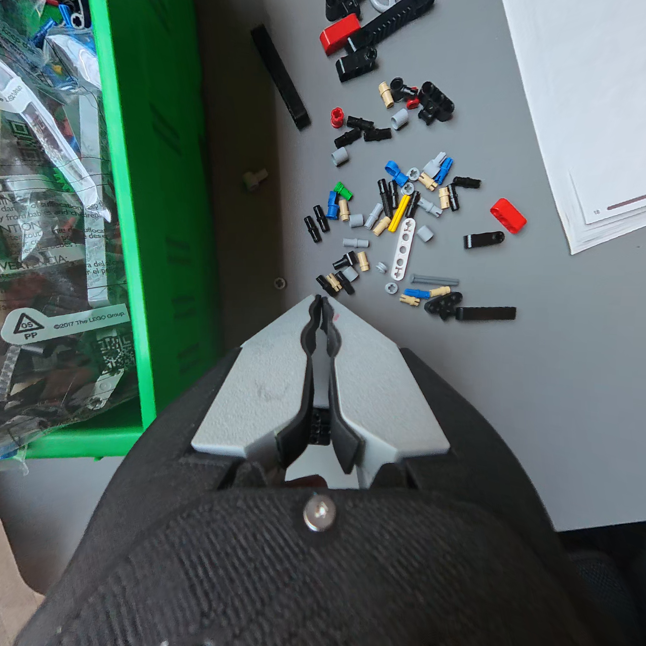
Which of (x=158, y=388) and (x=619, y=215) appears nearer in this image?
(x=158, y=388)

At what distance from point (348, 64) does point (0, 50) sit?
0.509 feet

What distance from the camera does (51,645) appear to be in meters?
0.038

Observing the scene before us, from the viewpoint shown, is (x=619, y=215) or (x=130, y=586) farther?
(x=619, y=215)

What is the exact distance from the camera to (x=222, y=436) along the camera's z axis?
0.067 m

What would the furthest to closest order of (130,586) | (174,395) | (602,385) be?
(602,385) > (174,395) > (130,586)

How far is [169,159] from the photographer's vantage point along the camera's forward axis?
0.106 meters

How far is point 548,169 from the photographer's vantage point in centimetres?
17.0

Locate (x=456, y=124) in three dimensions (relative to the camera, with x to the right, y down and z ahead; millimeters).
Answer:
(82, -122, 167)

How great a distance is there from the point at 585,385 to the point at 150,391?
265mm

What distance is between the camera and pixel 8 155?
111 mm

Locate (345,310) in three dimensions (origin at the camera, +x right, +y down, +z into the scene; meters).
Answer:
(0.010, -0.006, 0.118)

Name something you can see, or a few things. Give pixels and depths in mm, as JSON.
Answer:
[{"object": "booklet", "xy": [576, 105], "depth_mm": 164}, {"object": "loose pins", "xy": [382, 225], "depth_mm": 171}, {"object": "green bin", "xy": [129, 209], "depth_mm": 76}]

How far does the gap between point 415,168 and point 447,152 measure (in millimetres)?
24

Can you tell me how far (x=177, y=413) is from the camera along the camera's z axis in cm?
7.2

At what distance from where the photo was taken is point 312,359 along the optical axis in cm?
18.8

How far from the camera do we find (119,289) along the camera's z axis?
124mm

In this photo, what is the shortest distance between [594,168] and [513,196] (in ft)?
0.163
